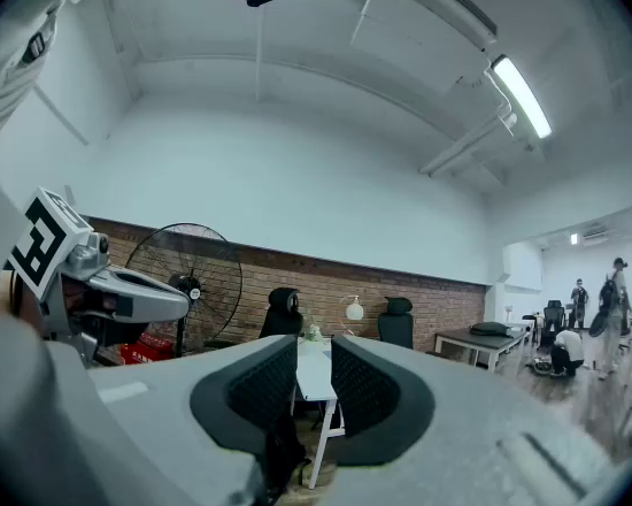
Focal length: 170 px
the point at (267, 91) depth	1.45 m
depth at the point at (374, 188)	1.68 m
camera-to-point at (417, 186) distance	1.87 m
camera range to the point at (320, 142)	1.61 m
